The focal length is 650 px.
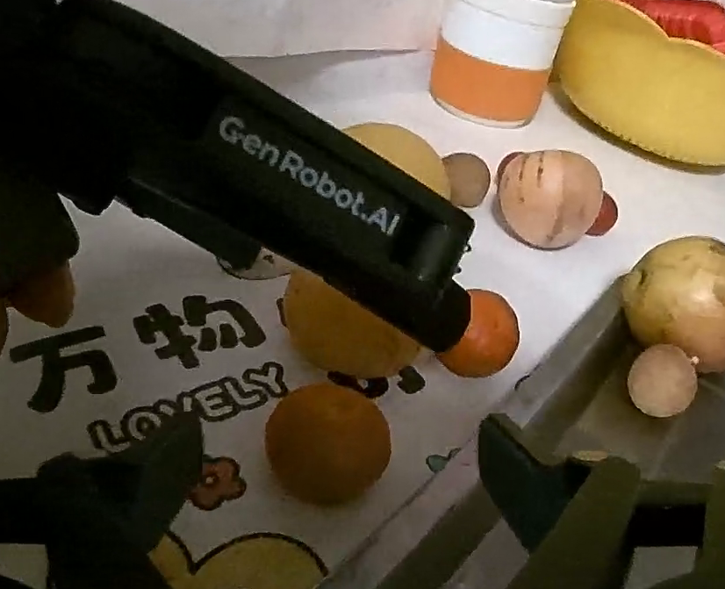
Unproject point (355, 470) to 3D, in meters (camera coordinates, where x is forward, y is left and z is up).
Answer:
(0.168, 0.002, -0.046)

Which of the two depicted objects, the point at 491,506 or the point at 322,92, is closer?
the point at 491,506

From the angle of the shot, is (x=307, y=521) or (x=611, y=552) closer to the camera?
(x=611, y=552)

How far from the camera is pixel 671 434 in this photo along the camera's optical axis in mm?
219

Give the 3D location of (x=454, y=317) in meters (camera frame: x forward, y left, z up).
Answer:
(0.158, -0.022, -0.006)

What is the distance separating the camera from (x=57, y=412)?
7.04 inches

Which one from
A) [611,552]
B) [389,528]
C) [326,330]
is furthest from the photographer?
[326,330]

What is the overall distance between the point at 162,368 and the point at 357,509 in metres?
0.077

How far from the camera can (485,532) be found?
0.575 feet

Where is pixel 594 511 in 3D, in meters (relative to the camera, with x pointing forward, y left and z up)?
(0.078, -0.030, -0.028)

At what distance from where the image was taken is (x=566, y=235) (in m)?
0.292

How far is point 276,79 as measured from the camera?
377mm

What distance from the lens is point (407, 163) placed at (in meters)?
0.239

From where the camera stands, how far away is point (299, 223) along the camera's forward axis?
111mm

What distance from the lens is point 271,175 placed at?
10.7 centimetres

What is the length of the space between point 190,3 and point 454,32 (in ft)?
0.572

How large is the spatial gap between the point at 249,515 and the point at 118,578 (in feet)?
0.360

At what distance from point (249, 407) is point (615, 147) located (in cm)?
35.4

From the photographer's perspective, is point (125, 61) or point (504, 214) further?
point (504, 214)

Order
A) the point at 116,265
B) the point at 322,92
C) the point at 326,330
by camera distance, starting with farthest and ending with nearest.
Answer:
the point at 322,92 → the point at 116,265 → the point at 326,330

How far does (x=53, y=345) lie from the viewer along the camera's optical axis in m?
0.200

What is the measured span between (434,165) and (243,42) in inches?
5.98

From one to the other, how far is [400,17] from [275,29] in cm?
10.3
